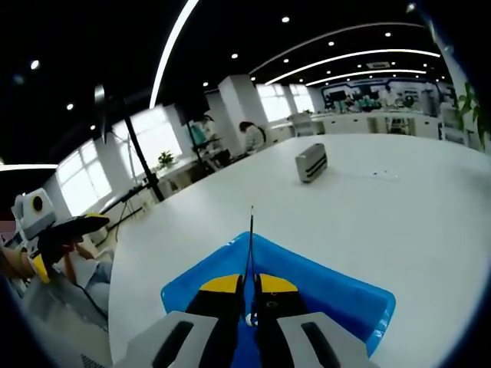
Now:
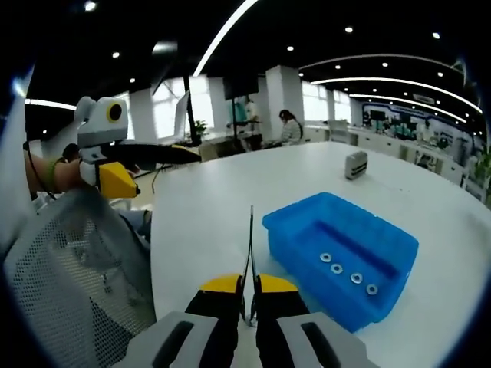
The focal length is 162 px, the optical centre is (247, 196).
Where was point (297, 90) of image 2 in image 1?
[253, 95]
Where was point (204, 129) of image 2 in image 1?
[171, 159]
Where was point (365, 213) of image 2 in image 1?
[300, 259]
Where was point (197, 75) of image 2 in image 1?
[153, 107]
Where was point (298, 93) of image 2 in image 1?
[254, 97]
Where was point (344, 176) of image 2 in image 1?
[299, 181]
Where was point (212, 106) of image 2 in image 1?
[175, 134]
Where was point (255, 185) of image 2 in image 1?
[197, 222]
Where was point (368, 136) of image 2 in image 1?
[333, 119]
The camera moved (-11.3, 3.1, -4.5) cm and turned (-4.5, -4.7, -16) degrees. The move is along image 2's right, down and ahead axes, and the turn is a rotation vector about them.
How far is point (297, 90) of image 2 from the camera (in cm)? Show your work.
Same point in image 1: (253, 95)
Lens distortion: too large to triangulate
Depth by eye ≈ 347.6 cm
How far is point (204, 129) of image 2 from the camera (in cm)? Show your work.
Same point in image 1: (171, 159)
Lens distortion: too large to triangulate
Depth by eye ≈ 291.7 cm
